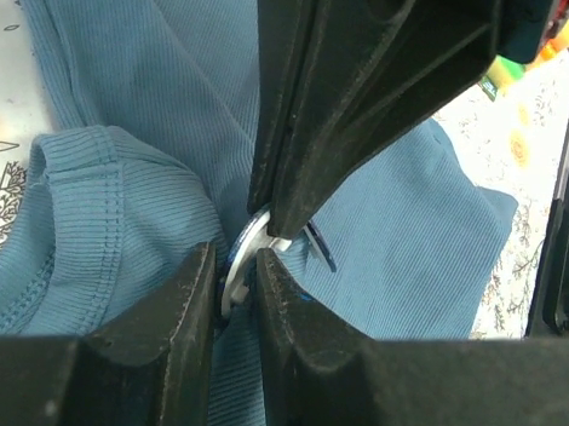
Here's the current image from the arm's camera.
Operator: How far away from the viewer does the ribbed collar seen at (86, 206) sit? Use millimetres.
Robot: 132
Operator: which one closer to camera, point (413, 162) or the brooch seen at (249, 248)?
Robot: brooch seen at (249, 248)
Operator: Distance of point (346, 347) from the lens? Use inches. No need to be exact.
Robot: 3
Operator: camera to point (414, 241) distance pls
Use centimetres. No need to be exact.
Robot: 27
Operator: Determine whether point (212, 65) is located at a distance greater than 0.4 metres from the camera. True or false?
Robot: False.
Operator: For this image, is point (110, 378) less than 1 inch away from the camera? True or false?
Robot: False.
